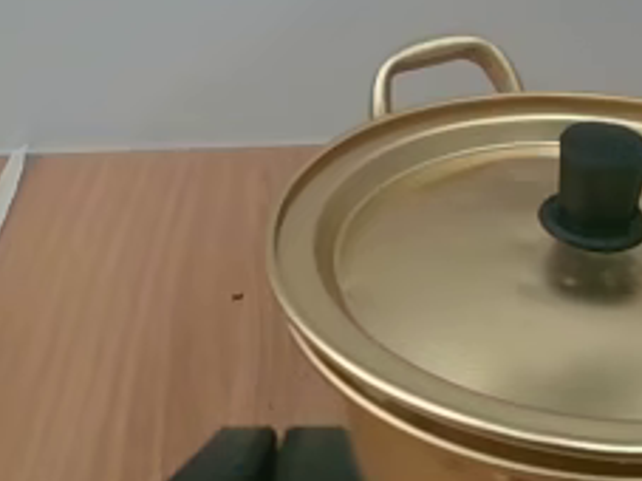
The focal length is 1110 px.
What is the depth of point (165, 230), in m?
0.442
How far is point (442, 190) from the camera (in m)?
0.319
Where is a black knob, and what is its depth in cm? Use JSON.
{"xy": [595, 216], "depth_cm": 27.7}
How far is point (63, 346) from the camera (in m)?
0.376
